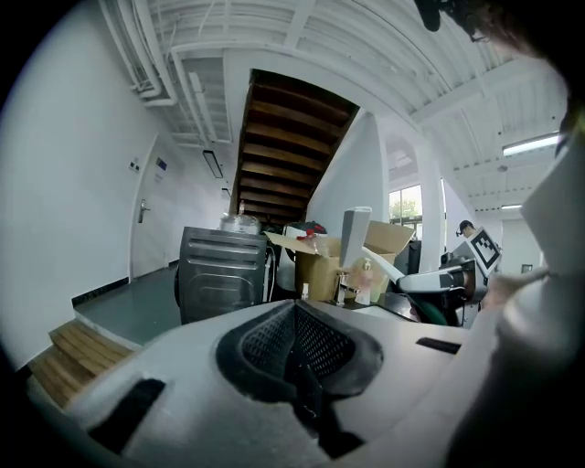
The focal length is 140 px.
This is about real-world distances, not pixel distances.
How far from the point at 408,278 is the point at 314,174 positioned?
2.216 m

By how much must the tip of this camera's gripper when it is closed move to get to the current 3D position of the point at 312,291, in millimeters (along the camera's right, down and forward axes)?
(108, 288, 648)

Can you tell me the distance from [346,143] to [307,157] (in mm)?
608

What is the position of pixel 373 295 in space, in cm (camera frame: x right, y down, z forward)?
(45.4, 35.5, 66.5)

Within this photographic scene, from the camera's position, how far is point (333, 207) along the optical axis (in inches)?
74.98

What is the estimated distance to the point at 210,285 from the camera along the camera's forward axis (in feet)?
2.306

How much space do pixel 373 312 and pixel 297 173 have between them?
80.71 inches

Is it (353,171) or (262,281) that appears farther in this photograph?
(353,171)

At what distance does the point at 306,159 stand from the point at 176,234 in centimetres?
292.0

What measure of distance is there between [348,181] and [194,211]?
353.9 cm

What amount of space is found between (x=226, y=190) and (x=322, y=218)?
3.824 m

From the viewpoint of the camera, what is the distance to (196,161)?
2651 millimetres

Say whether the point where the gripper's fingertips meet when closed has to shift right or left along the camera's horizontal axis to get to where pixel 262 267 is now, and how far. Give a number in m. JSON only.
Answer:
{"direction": "left", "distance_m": 0.183}

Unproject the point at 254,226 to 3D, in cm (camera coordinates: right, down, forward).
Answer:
(-47.5, -7.9, 169.8)

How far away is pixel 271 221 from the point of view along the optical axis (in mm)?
2814

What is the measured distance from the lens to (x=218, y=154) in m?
2.673

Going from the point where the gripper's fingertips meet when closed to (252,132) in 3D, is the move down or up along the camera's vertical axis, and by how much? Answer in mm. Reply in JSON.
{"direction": "up", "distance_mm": 1279}

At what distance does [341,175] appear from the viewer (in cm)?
177.7

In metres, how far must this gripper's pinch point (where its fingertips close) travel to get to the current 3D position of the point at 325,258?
0.593

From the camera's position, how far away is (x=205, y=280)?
2.282 feet

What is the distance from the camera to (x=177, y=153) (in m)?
1.908

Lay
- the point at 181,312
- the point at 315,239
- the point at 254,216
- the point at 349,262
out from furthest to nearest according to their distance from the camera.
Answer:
1. the point at 254,216
2. the point at 315,239
3. the point at 181,312
4. the point at 349,262

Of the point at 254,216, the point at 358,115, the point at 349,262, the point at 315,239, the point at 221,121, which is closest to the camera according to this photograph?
the point at 349,262

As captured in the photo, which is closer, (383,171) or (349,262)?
(349,262)

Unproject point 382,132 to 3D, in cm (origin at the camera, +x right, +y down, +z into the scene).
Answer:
(100.5, -112.1, 116.5)

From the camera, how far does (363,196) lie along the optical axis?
1.349 metres
